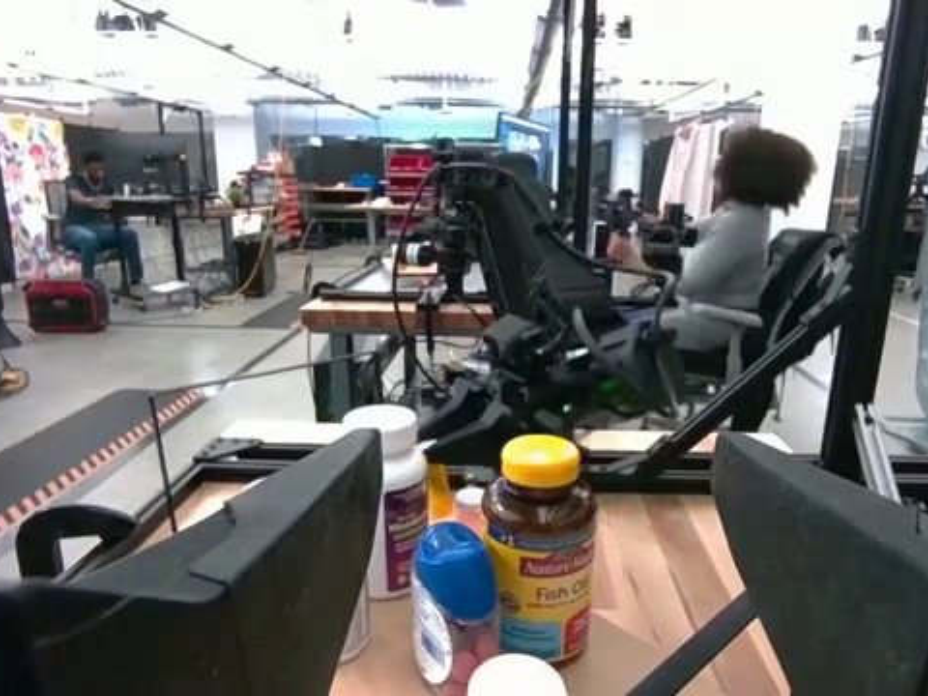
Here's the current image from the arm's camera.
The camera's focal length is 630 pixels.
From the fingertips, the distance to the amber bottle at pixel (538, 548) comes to 28.0 centimetres.
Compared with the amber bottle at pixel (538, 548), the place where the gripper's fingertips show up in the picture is higher.
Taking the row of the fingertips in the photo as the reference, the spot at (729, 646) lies below it.
